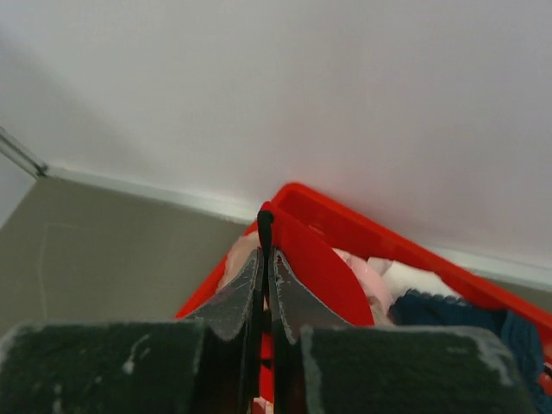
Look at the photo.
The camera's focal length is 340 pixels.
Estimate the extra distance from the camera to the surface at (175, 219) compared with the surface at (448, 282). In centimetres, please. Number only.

17.7

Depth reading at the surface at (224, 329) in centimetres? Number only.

6.7

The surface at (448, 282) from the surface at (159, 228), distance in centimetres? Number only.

43.6

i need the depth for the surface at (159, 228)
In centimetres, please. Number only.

56.4

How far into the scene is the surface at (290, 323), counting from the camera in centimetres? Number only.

7.3

